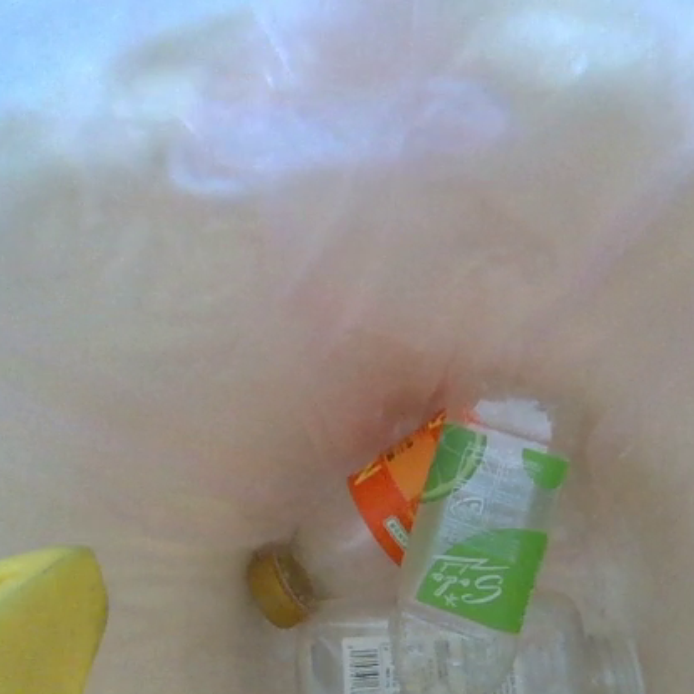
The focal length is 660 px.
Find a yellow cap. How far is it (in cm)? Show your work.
Location: (280, 586)
Edge pixels: (260, 547), (297, 622)
Size in pixels = sqrt((297 - 260)^2 + (622 - 547)^2) = 84 px
Actual size: about 4.3 cm
Distance from the camera = focal length * actual size / size in pixels = 660 * 4.3 / 84 = 33.8 cm
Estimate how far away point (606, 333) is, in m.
0.23
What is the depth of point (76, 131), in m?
0.14
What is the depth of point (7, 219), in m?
0.14
